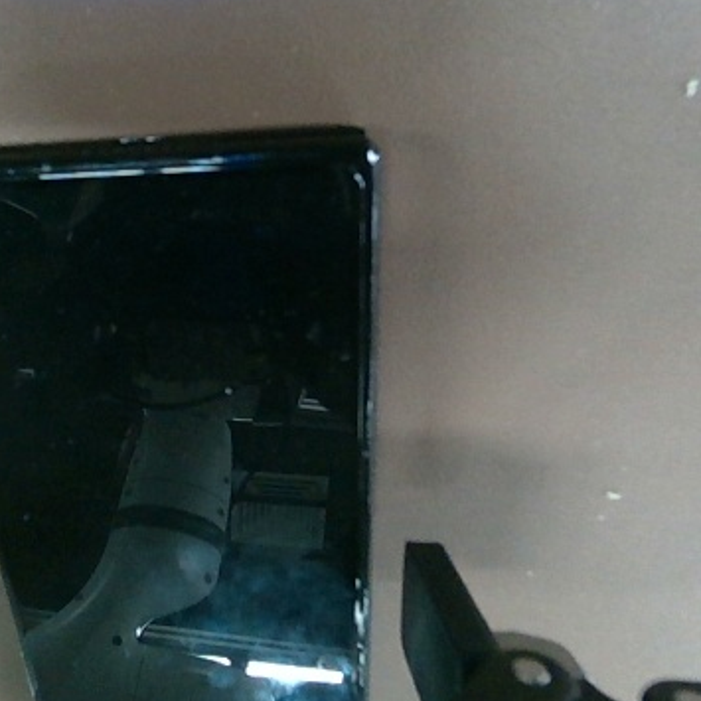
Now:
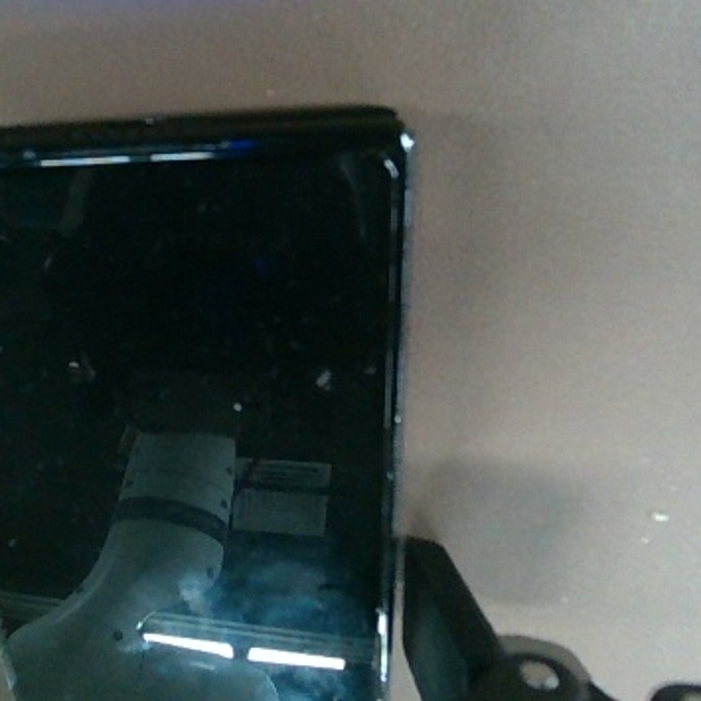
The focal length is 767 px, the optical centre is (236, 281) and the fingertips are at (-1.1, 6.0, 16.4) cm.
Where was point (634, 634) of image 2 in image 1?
[595, 607]
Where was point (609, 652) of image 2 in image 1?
[572, 624]
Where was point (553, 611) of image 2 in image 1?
[521, 584]
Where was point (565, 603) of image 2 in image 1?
[531, 576]
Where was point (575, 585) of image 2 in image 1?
[540, 560]
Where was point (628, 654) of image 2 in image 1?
[591, 626]
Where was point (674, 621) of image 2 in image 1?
[631, 593]
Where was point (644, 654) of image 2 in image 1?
[605, 626]
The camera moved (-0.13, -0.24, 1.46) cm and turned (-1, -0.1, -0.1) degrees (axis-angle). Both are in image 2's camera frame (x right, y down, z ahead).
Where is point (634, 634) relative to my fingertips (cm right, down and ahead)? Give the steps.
In image 1: (595, 607)
Lens distortion: small
Without the rotation = (595, 607) rotated by (1, 0.1, 0.1) degrees = (593, 592)
Shift in y = 592 - 634 = -42 px
Pixels from centre = 592 - 281 = 311 px
Depth = (focal length * move down - pixels from centre * move ahead) / shift = (767 * (-0.24) - 311 * 1.46) / (-42) = (-184.08 - 454.06) / (-42) = -638.14 / (-42) = 15.2 cm
Right of the camera ≈ 8.0 cm
Down from the camera ≈ 7.1 cm
From the fingertips = (right, down, depth) - fingertips = (8.0, 7.1, 15.2) - (-1.1, 6.0, 16.4) = (9.1, 1.1, -1.2) cm
Is that point where the fingertips would close? no
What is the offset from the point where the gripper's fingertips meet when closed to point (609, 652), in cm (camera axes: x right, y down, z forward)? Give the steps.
In image 1: (572, 624)
Lens distortion: small
Without the rotation = (572, 624) rotated by (1, 0.1, 0.1) degrees = (570, 609)
Shift in y = 609 - 652 = -43 px
Pixels from centre = 609 - 281 = 328 px
Depth = (focal length * move down - pixels from centre * move ahead) / shift = (767 * (-0.24) - 328 * 1.46) / (-43) = (-184.08 - 478.88) / (-43) = -662.96 / (-43) = 15.4 cm
Right of the camera ≈ 7.6 cm
Down from the camera ≈ 7.6 cm
From the fingertips = (right, down, depth) - fingertips = (7.6, 7.6, 15.4) - (-1.1, 6.0, 16.4) = (8.7, 1.6, -1.0) cm
Is that point where the fingertips would close? no
